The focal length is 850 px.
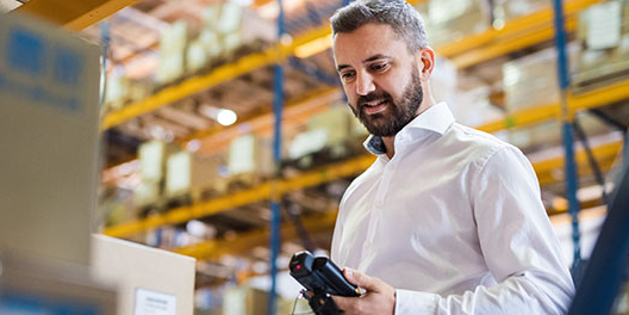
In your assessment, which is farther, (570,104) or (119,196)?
(119,196)

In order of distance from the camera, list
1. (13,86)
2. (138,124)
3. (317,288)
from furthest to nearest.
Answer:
1. (138,124)
2. (317,288)
3. (13,86)

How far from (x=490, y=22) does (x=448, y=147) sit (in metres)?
5.03

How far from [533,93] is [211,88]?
3.55m

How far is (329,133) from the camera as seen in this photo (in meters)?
6.89

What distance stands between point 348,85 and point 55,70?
1168 millimetres

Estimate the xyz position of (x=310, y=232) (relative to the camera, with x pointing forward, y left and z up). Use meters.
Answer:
(7.97, 0.04, -0.70)

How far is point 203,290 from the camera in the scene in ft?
37.4

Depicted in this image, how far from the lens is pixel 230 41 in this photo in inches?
315

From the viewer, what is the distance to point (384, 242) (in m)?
1.99

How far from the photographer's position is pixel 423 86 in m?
2.19

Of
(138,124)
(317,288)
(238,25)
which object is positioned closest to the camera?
(317,288)

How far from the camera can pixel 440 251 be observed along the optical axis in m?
1.92

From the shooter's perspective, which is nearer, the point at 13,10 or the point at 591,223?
the point at 13,10

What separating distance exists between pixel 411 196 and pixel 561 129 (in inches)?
160

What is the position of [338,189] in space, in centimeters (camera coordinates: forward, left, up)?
(742, -21, -27)

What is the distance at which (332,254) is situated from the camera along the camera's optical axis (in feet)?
7.73

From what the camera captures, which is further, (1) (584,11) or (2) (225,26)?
(2) (225,26)

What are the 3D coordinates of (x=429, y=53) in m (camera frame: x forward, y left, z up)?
(2.21, -0.30, 0.27)

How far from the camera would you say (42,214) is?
1.04 metres

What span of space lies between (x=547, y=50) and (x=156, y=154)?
146 inches

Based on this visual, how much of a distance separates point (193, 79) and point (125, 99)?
1184mm

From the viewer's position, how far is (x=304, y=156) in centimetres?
704
